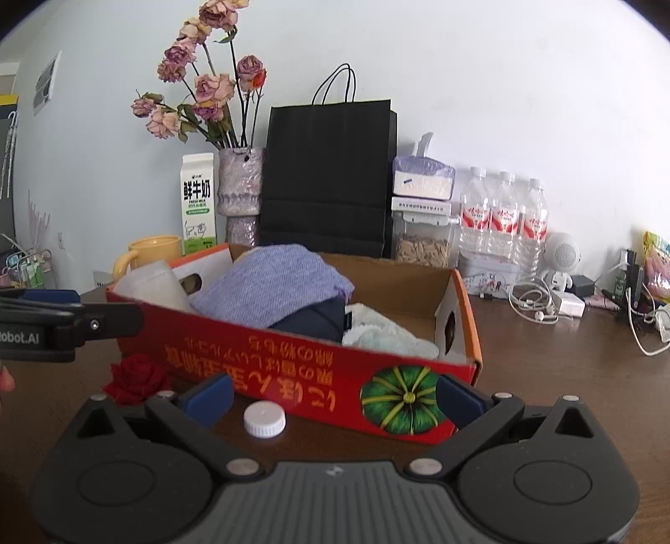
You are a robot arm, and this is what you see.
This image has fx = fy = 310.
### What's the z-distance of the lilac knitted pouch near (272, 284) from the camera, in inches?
10.6 in

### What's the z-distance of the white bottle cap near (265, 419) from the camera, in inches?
7.9 in

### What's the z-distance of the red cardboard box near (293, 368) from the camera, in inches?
7.8 in

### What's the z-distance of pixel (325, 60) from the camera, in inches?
21.5 in

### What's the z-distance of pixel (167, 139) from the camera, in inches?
29.0 in

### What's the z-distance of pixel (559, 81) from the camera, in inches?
15.8 in

